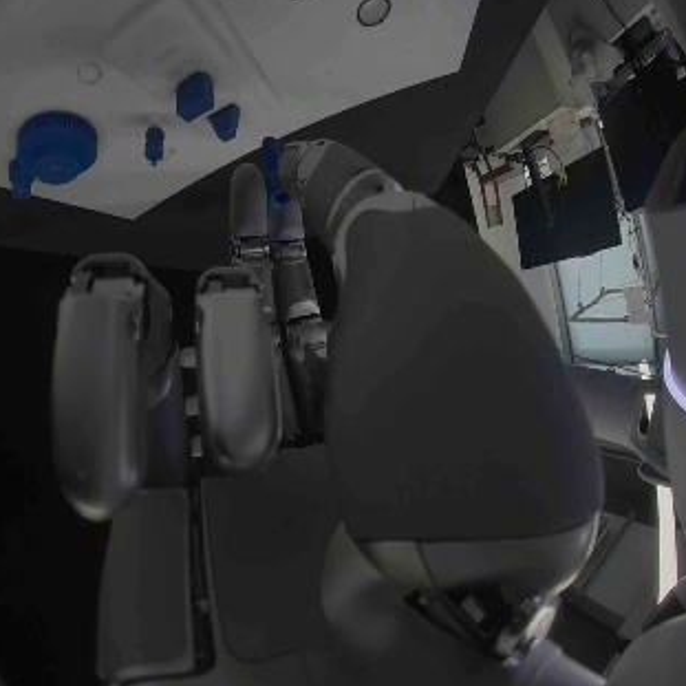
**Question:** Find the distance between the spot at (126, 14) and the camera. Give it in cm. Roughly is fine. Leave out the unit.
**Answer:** 8

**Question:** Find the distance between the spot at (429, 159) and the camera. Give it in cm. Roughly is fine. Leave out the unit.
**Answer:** 45

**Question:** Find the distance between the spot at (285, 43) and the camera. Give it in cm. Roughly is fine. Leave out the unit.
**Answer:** 14

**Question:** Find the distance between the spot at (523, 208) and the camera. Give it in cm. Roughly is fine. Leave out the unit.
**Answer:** 135

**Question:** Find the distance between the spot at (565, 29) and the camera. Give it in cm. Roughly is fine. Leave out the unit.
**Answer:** 59

